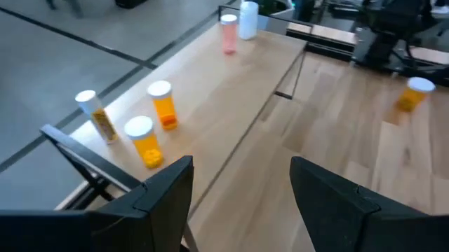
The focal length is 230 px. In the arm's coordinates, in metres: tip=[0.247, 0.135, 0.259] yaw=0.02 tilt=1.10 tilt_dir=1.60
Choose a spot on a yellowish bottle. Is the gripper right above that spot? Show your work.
Yellowish bottle: pixel (139, 127)
Where the gripper would land: below the picture
Gap right in the picture ≈ -0.095 m
Gap up in the picture ≈ 0.090 m
Picture right, in the arm's axes = (cos(yaw), sin(yaw)) = (cos(0.02), sin(0.02)) = (1.000, 0.020)
Picture up, in the arm's axes = (-sin(yaw), cos(yaw)) = (-0.020, 1.000)
Move = gap right × picture right + gap up × picture up = -0.095 × (1.000, 0.020) + 0.090 × (-0.020, 1.000) = (-0.097, 0.088) m
New position = tip + move = (0.247, 0.135) + (-0.097, 0.088) = (0.150, 0.223) m
Distance to move = √((-0.097)² + 0.088²) = 0.131 m
Lined up (within 0.02 m)? 0.131 ≥ 0.02, so no
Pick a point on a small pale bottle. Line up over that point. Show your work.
Small pale bottle: pixel (228, 19)
Where the gripper would land: below the picture
Gap right in the picture ≈ -0.007 m
Gap up in the picture ≈ 0.325 m
Picture right, in the arm's axes = (cos(yaw), sin(yaw)) = (cos(0.02), sin(0.02)) = (1.000, 0.020)
Picture up, in the arm's axes = (-sin(yaw), cos(yaw)) = (-0.020, 1.000)
Move = gap right × picture right + gap up × picture up = -0.007 × (1.000, 0.020) + 0.325 × (-0.020, 1.000) = (-0.014, 0.325) m
New position = tip + move = (0.247, 0.135) + (-0.014, 0.325) = (0.233, 0.460) m
Distance to move = √((-0.014)² + 0.325²) = 0.325 m
Already lined up (within 0.02 m)? 0.325 ≥ 0.02, so no
